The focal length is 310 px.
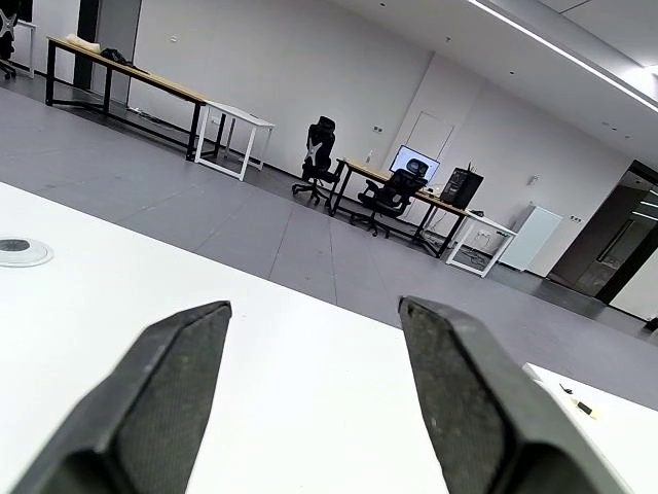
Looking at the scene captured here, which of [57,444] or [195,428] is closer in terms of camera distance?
[57,444]

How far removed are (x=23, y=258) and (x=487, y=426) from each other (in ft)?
1.299

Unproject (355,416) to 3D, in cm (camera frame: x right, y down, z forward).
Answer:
(2.6, 12.9, 27.7)

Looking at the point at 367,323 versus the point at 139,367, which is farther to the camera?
the point at 367,323

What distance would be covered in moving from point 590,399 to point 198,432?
0.623 metres

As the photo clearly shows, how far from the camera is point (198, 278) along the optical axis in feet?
1.204

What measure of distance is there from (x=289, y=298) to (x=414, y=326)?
1.055ft

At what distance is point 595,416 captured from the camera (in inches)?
17.55

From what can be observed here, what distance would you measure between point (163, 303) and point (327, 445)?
20.5cm

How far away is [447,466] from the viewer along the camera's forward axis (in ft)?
0.226

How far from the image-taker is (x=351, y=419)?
27.3 centimetres

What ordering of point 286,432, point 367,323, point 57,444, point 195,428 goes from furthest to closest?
1. point 367,323
2. point 286,432
3. point 195,428
4. point 57,444

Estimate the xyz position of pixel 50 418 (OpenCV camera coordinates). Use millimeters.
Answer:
(-169, 91, 189)

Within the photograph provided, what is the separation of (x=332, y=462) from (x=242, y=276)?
0.246 m

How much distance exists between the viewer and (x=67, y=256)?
31.6 centimetres

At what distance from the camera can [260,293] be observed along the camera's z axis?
0.387 metres

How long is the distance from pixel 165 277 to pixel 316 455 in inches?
9.54

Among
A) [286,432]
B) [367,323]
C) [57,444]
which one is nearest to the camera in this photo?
[57,444]

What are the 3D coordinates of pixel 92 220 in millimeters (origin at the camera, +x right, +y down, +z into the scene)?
(-287, -62, 384)

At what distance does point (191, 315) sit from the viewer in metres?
0.079

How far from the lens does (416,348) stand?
86mm

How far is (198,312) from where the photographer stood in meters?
0.083
